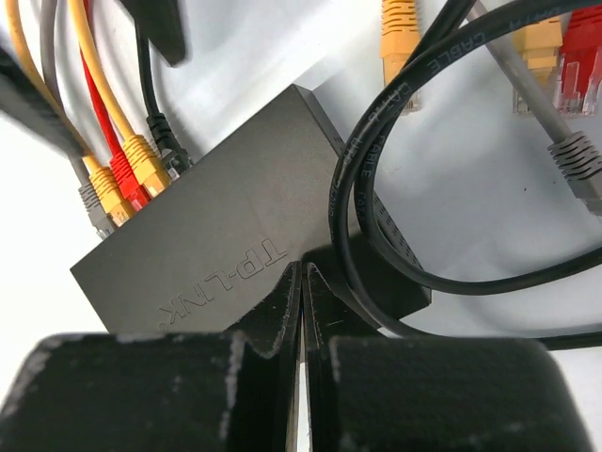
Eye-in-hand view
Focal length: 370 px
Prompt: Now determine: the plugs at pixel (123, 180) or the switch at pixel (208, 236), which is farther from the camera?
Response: plugs

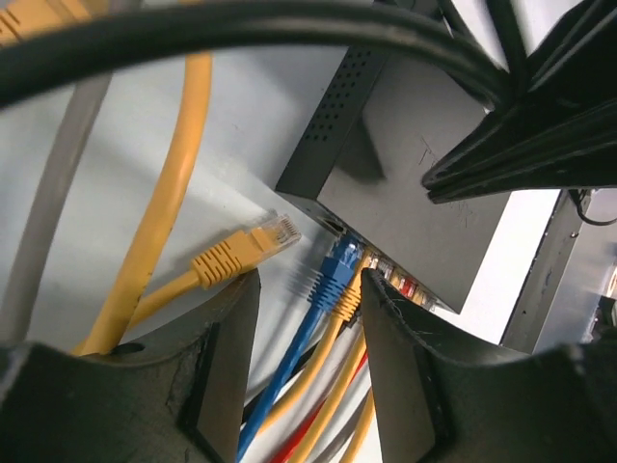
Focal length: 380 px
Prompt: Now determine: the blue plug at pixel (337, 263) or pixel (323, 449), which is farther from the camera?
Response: pixel (323, 449)

